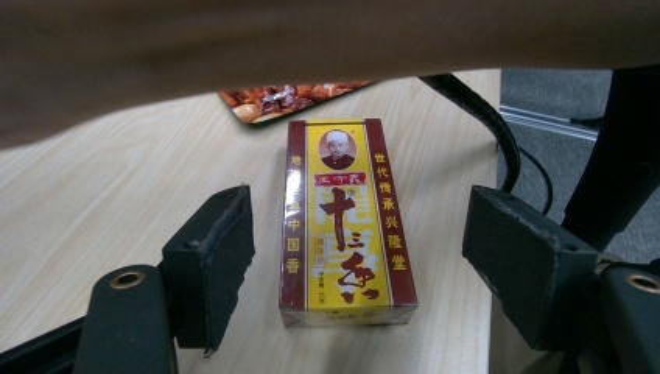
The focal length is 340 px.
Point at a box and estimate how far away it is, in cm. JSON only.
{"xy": [347, 284], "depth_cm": 14.5}
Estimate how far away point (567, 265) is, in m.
0.07
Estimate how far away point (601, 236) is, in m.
0.41
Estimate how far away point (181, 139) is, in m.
0.23
